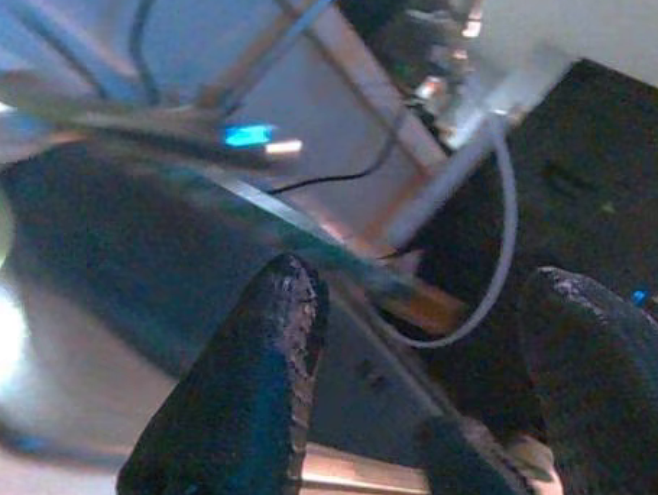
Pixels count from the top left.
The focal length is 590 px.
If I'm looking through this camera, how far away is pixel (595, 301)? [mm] 81 mm
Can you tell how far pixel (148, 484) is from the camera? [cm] 6.1 cm
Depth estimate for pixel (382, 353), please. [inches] 24.7 in
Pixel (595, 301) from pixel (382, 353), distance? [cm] 55.8 cm
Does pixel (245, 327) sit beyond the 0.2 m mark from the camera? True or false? false
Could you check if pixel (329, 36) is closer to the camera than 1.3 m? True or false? true
